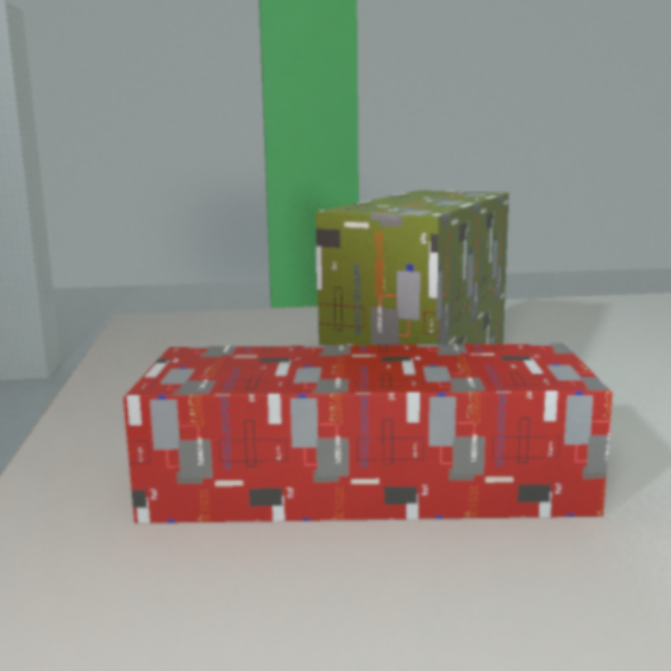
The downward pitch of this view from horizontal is 14 deg.
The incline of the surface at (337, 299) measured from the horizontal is 90 deg.
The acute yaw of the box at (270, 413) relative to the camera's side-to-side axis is 2 deg.
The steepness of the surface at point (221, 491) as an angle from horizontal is 90 deg.
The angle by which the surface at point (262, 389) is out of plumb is 88 deg.
